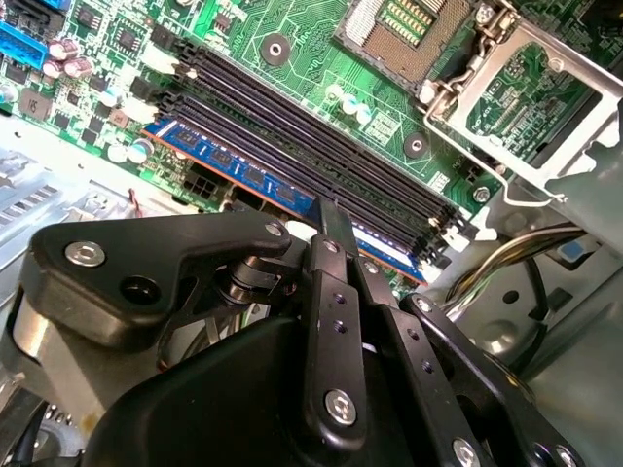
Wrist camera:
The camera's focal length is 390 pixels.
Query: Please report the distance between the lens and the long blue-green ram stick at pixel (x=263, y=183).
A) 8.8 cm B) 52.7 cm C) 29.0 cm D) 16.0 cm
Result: D)
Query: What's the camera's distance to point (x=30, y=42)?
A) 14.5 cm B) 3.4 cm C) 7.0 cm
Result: A)
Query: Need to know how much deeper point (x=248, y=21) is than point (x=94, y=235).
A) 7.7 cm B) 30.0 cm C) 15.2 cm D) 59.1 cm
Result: A)
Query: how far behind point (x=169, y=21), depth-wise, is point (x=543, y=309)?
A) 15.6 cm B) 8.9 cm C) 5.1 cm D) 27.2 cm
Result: B)
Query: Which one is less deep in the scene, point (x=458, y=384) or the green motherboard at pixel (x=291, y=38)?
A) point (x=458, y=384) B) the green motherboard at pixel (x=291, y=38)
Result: A)
